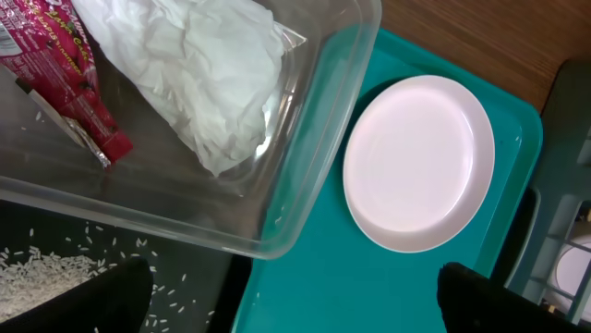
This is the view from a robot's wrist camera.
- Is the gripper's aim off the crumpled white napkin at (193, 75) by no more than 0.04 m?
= No.
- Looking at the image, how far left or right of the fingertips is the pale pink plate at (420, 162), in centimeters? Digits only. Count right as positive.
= +13.8
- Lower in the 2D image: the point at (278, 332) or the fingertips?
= The point at (278, 332).
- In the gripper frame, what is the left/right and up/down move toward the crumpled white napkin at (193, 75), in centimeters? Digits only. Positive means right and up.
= [-7.5, +3.6]
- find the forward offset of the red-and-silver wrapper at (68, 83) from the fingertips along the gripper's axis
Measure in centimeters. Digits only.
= 13.4
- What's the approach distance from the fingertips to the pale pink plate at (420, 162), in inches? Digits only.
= 9.1
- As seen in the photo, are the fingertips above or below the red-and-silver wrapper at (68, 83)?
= Below.
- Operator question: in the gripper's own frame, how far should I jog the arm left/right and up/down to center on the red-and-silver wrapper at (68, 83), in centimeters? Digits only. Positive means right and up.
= [-15.4, +3.5]
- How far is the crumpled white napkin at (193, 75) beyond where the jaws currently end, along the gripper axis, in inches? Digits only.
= 6.1
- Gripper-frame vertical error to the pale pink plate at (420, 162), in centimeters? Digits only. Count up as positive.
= -7.0
